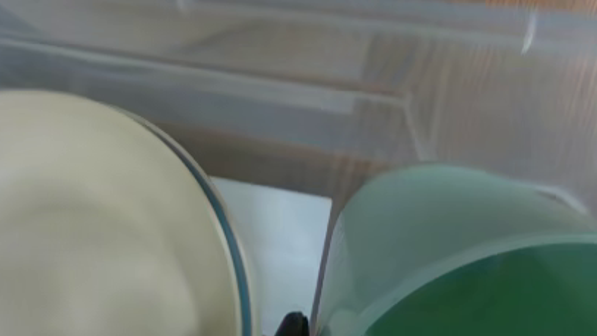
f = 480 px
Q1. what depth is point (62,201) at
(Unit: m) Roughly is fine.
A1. 0.24 metres.

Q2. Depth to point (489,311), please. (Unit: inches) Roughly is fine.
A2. 6 inches.

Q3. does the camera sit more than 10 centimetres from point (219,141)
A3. Yep.

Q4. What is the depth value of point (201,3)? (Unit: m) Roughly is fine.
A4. 0.28 metres.

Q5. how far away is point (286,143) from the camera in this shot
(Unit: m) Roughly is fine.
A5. 0.25 metres.

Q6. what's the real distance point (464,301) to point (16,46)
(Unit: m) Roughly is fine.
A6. 0.31 metres.

